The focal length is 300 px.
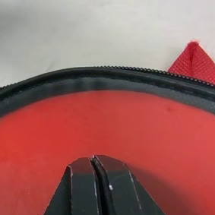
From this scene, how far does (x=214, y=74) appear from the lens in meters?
0.153

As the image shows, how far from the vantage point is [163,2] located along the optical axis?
18.8cm

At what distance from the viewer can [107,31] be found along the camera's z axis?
6.95 inches

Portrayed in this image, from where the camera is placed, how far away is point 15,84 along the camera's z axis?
123 millimetres

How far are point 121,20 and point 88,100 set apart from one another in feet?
0.251

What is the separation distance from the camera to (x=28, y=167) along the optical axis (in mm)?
104

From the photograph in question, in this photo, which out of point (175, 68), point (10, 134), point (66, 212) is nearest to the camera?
point (66, 212)

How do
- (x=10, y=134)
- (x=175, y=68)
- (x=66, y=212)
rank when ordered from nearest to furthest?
(x=66, y=212) → (x=10, y=134) → (x=175, y=68)

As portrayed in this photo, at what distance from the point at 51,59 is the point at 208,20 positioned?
86mm

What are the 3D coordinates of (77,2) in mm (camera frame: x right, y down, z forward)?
(-19, -67, 197)

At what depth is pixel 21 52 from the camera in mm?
172

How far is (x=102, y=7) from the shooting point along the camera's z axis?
0.625ft

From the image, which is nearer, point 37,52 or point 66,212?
point 66,212

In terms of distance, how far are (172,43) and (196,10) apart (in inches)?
1.12

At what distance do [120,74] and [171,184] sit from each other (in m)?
0.051

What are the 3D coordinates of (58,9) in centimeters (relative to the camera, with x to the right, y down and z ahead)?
(-3.1, -6.2, 19.4)

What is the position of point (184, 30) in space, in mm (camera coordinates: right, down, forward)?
(40, -40, 171)

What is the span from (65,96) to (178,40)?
2.95 inches

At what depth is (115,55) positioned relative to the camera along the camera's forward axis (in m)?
0.164

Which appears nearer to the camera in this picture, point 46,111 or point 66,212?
point 66,212

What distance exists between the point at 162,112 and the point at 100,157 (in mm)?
40

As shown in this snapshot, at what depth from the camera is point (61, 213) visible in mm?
67

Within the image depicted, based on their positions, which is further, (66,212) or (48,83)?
(48,83)
